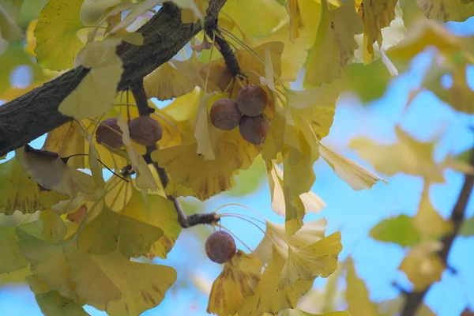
Does the twig at pixel [160, 171] or the surface at [95, 65] sit farther from the camera? Looking at the twig at pixel [160, 171] and the surface at [95, 65], the one further back is the twig at pixel [160, 171].
Please estimate how far the ripe ginkgo nut at pixel [220, 246] lies from the cluster of ginkgo nuts at pixel [136, 128]. Answer in metres. The ripe ginkgo nut at pixel [220, 246] and the cluster of ginkgo nuts at pixel [136, 128] are 0.12 metres apart.
Camera distance of the ripe ginkgo nut at pixel [220, 246]? Answer in metres. The camera is separated from the ripe ginkgo nut at pixel [220, 246] by 0.58 metres.
depth from camera for the cluster of ginkgo nuts at pixel [136, 128]
Answer in metres. The estimated depth of the cluster of ginkgo nuts at pixel [136, 128] from the camera is 0.53 metres.
